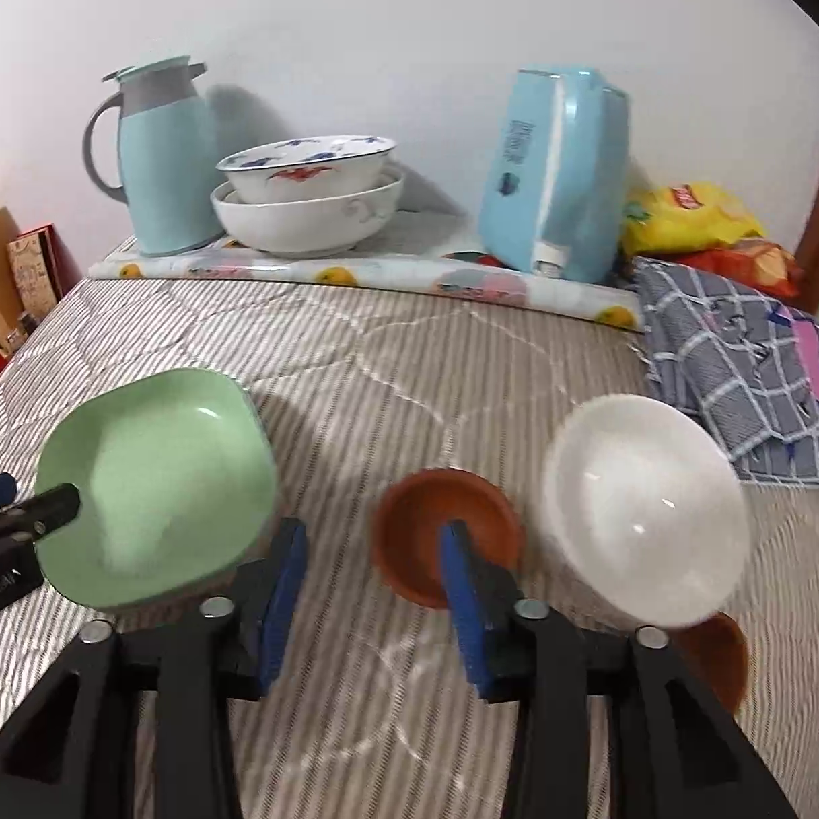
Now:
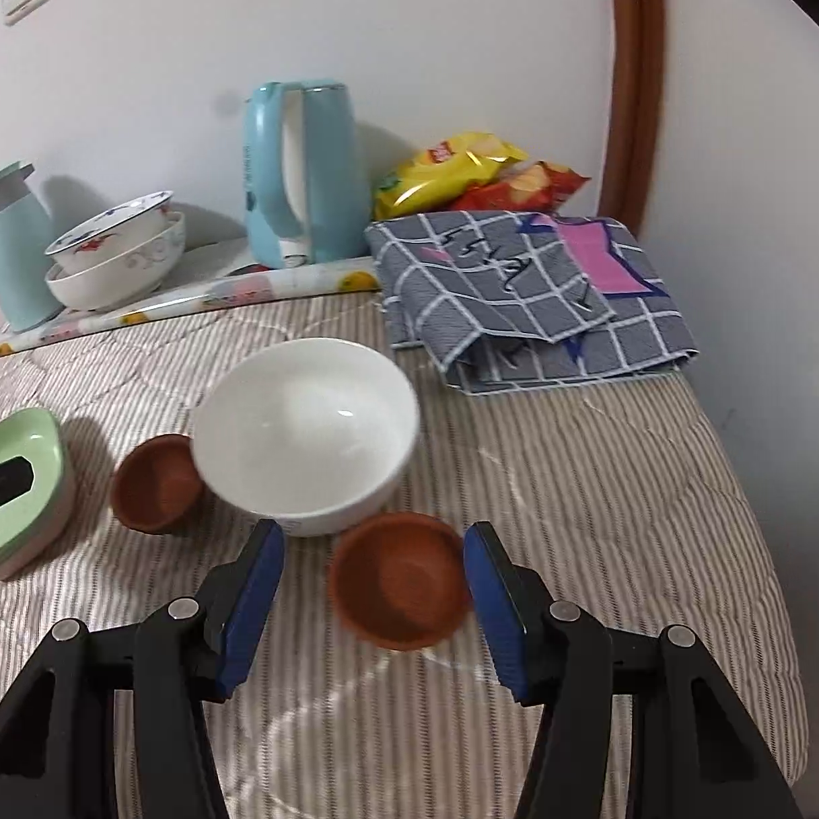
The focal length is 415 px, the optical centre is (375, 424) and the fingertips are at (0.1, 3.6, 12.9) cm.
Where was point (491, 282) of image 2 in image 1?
[746, 366]
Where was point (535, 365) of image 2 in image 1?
[766, 460]
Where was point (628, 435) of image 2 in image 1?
[810, 541]
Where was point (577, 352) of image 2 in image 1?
[791, 454]
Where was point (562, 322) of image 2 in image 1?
[791, 424]
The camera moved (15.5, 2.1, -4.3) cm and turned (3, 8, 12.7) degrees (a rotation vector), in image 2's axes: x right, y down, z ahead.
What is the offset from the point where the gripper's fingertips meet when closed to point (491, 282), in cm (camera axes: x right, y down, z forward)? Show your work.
Match in image 1: (746, 366)
Lens distortion: too large to triangulate
Depth ≈ 31.8 cm
Right of the camera ≈ 9.6 cm
Down from the camera ≈ -11.6 cm
From the fingertips = (right, down, depth) − fingertips = (9.6, -11.6, 31.8) − (0.1, 3.6, 12.9) = (9.5, -15.2, 18.9) cm
Between the fingers? no
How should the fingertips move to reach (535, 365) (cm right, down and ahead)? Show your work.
Match in image 1: (766, 460)
Lens distortion: too large to triangulate
Depth ≈ 30.3 cm
Right of the camera ≈ 12.5 cm
Down from the camera ≈ -4.5 cm
From the fingertips = (right, down, depth) − fingertips = (12.5, -4.5, 30.3) − (0.1, 3.6, 12.9) = (12.4, -8.1, 17.4) cm
Between the fingers? no
